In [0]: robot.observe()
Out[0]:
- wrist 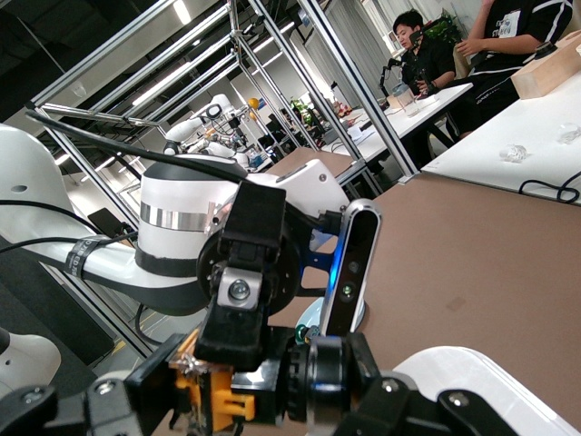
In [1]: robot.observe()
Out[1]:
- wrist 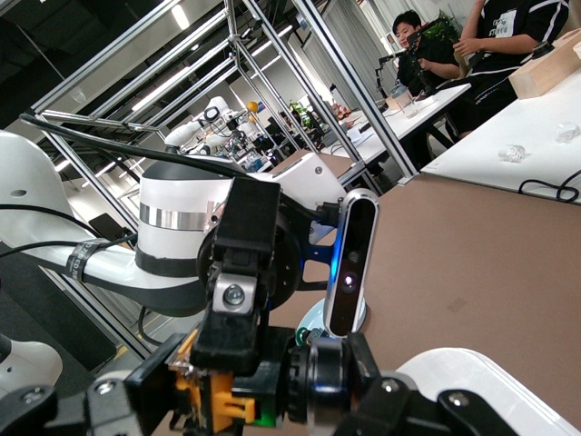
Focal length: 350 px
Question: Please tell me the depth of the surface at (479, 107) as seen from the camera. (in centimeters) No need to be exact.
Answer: Approximately 207 centimetres.

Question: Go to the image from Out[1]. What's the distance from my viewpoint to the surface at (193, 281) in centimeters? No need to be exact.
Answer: Looks like 29 centimetres.

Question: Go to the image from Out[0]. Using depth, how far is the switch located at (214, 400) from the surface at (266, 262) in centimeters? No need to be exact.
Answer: My estimate is 6 centimetres.

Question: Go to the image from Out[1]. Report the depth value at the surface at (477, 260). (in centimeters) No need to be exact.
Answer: The surface at (477, 260) sits about 67 centimetres away.

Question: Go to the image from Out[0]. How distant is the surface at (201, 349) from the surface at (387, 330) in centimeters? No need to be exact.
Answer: approx 61 centimetres

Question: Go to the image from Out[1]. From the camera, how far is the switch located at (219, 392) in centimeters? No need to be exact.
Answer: 12 centimetres, roughly.

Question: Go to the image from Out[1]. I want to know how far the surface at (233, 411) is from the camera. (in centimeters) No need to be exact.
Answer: Roughly 12 centimetres from the viewpoint.

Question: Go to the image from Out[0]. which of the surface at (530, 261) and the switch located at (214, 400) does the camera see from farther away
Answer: The surface at (530, 261) is farther.

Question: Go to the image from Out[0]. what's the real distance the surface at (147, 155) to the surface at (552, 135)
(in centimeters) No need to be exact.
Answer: Approximately 100 centimetres.

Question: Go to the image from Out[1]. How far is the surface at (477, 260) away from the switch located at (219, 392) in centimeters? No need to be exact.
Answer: Around 67 centimetres, point to point.

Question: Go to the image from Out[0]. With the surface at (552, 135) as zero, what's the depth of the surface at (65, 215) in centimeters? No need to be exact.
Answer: My estimate is -50 centimetres.

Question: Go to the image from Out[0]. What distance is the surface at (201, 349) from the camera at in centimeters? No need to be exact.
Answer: 12 centimetres from the camera.

